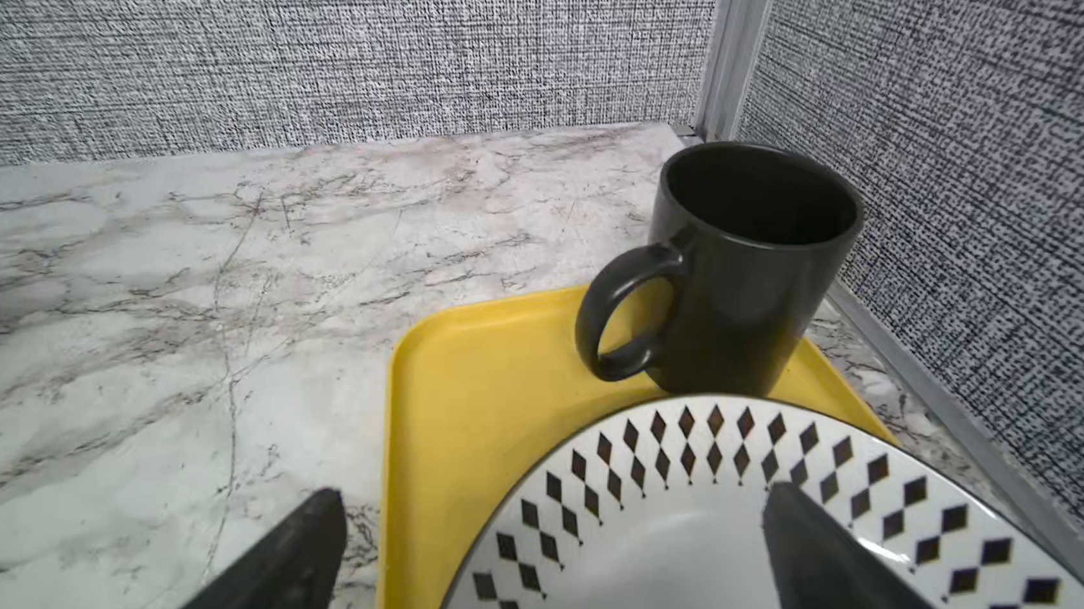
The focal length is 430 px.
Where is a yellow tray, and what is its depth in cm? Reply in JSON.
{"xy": [492, 387], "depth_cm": 22.3}
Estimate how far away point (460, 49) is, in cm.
41.3
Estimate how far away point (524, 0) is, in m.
0.398
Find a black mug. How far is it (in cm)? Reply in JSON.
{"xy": [757, 216], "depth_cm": 23.5}
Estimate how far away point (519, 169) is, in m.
0.407
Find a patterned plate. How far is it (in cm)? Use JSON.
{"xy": [723, 529], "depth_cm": 16.9}
